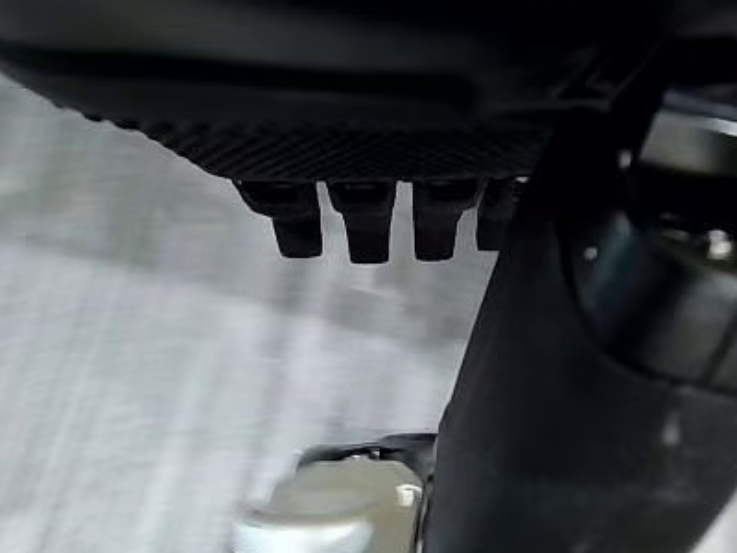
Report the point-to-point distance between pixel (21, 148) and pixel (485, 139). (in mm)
Roughly 736 mm.
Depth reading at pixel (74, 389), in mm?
Roughly 590 mm.
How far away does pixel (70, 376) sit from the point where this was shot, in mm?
Roughly 594 mm.
